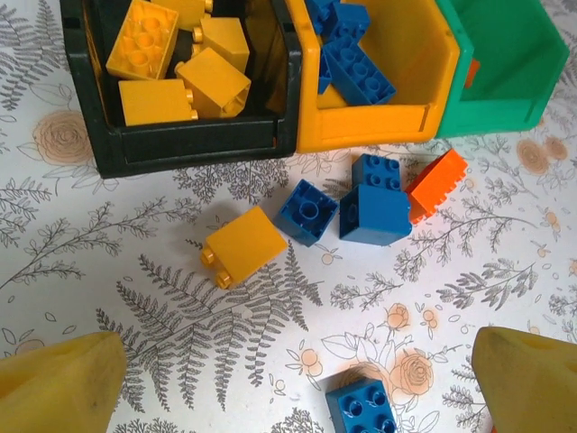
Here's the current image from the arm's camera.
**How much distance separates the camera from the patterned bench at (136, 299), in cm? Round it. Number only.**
21

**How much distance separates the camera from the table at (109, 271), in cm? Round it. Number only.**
21

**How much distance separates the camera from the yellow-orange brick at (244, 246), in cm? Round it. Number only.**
20

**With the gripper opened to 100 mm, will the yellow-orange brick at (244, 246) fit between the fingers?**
Yes

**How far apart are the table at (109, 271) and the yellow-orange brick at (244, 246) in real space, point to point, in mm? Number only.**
82

